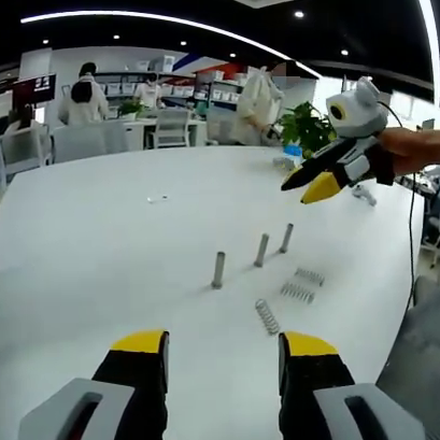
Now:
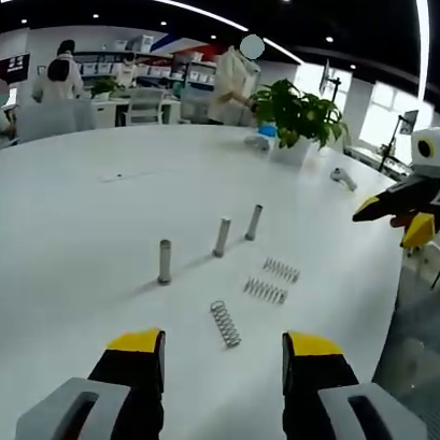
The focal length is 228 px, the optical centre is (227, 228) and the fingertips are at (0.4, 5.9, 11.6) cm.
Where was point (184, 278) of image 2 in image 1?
[233, 283]
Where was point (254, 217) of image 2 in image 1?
[286, 234]
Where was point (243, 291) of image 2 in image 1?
[280, 292]
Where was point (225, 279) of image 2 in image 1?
[265, 283]
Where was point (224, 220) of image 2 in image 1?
[264, 235]
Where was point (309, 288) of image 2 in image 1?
[331, 291]
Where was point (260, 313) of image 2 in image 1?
[294, 310]
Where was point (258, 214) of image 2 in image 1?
[290, 231]
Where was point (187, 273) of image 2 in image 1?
[236, 279]
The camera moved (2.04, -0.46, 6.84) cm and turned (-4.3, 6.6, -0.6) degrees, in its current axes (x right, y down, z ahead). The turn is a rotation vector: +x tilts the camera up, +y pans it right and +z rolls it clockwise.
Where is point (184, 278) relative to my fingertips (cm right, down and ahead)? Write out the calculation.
Same point in image 1: (233, 283)
Lens distortion: too large to triangulate
Depth by eye: about 27.1 cm
Right of the camera: about -5.3 cm
Down from the camera: about 6.0 cm
From the fingertips = (right, down, depth) - fingertips = (-5.3, 6.0, 27.1) - (0.4, 5.9, 11.6) = (-5.7, 0.1, 15.5) cm
Is that point where the fingertips would close? no
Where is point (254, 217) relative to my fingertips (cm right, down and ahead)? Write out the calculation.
Same point in image 1: (286, 234)
Lens distortion: small
Without the rotation = (286, 234) rotated by (4.3, -6.6, 0.6) degrees = (259, 217)
Shift in x = 259 - 254 = 5 px, too small to triangulate
Depth by eye: about 34.7 cm
Right of the camera = (x - centre x) * depth / focal length = (254 - 227) * 34.7 / 228 = 4.1 cm
Down from the camera = (y - centre y) * depth / focal length = (217 - 228) * 34.7 / 228 = -1.7 cm
From the fingertips = (right, down, depth) - fingertips = (4.1, -1.7, 34.7) - (0.4, 5.9, 11.6) = (3.7, -7.6, 23.1) cm
Is that point where the fingertips would close? no
